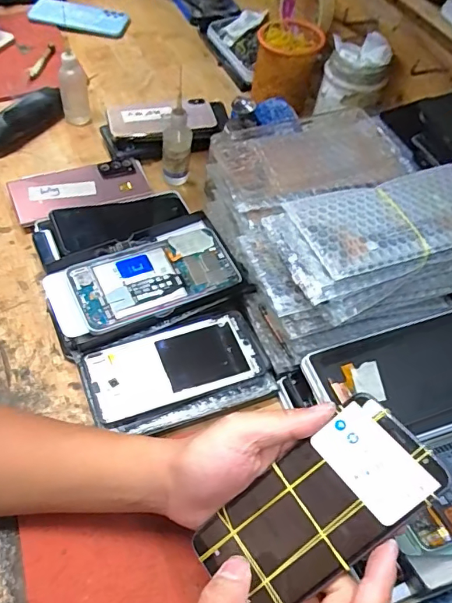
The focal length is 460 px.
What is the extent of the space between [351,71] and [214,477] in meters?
0.501

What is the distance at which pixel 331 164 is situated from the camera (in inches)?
17.69

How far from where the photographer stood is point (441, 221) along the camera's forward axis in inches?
15.71

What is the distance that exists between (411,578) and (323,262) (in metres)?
0.241

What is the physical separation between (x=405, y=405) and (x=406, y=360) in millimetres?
43

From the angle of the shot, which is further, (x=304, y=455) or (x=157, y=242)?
(x=157, y=242)

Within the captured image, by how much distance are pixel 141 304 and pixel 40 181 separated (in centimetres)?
24.6

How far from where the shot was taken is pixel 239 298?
18.80 inches

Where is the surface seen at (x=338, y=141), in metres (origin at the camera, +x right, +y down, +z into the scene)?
(0.099, -0.142, 0.469)

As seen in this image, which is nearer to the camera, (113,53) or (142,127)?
(142,127)

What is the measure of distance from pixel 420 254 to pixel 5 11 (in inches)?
30.40

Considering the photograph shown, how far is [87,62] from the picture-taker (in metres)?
0.755

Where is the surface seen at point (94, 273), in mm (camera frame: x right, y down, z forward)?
(-125, -24, 431)

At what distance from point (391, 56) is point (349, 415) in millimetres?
452

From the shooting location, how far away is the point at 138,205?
1.828ft

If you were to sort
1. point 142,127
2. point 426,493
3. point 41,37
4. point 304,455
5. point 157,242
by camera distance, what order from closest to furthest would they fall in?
point 426,493 < point 304,455 < point 157,242 < point 142,127 < point 41,37

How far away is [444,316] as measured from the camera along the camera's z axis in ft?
1.471

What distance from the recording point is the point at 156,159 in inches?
24.61

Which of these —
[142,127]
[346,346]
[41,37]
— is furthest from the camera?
[41,37]

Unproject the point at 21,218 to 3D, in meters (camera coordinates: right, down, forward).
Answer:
(-0.237, -0.092, 0.526)

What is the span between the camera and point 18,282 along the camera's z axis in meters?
0.476

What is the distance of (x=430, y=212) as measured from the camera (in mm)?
405

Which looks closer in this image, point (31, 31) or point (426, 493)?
point (426, 493)
